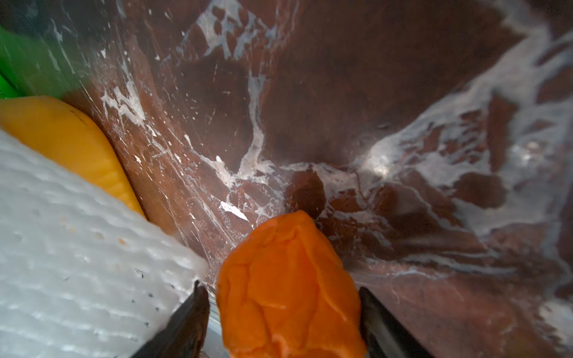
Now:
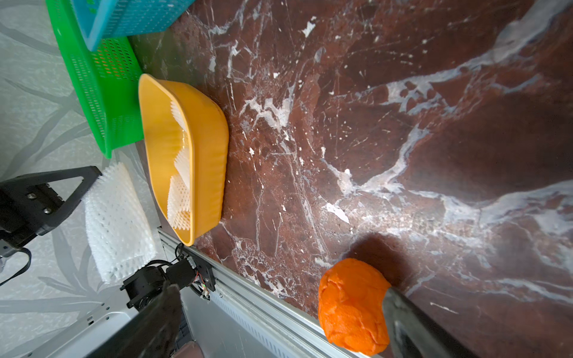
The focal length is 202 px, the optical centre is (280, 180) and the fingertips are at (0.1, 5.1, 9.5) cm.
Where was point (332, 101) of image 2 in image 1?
[163, 69]
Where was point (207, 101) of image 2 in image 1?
[63, 112]
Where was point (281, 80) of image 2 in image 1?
[112, 59]
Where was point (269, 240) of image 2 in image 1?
[199, 252]
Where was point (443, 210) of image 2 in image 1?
[321, 184]
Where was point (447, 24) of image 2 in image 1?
out of view
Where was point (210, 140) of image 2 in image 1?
[75, 160]
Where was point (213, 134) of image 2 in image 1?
[80, 152]
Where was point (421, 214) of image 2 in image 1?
[302, 193]
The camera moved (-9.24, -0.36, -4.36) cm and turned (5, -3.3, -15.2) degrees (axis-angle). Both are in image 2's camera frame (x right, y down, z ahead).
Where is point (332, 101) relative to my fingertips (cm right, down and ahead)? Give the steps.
Same point in image 1: (163, 69)
Lens distortion: small
Corrected for the turn = (163, 69) rotated by (-5, 3.3, 15.2) degrees = (211, 70)
Disparity in x = 211 - 332 = -121 px
Pixels from centre = 211 - 280 = -69 px
Depth = (focal length * move right - pixels from centre * move ahead) / disparity = (202 * (-9.24) - (-69) * (-4.36)) / (-121) = (-1866.48 - 300.84) / (-121) = -2167.32 / (-121) = 17.9 cm
Right of the camera ≈ 4.7 cm
Down from the camera ≈ -6.5 cm
Offset = (right, down, depth) - fingertips = (4.7, -6.5, 17.9) - (0.1, 5.1, 9.5) = (4.6, -11.6, 8.4) cm
Between the fingers? no
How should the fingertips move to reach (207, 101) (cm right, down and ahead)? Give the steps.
Same point in image 1: (63, 112)
Lens distortion: small
Corrected for the turn = (63, 112) rotated by (-5, 3.3, 15.2) degrees = (114, 86)
Disparity in x = 114 - 207 = -93 px
Pixels from centre = 114 - 280 = -166 px
Depth = (focal length * move right - pixels from centre * move ahead) / disparity = (202 * (-9.24) - (-166) * (-4.36)) / (-93) = (-1866.48 - 723.76) / (-93) = -2590.24 / (-93) = 27.9 cm
Right of the camera ≈ -10.0 cm
Down from the camera ≈ -10.1 cm
Offset = (right, down, depth) - fingertips = (-10.0, -10.1, 27.9) - (0.1, 5.1, 9.5) = (-10.1, -15.2, 18.4) cm
Between the fingers? no
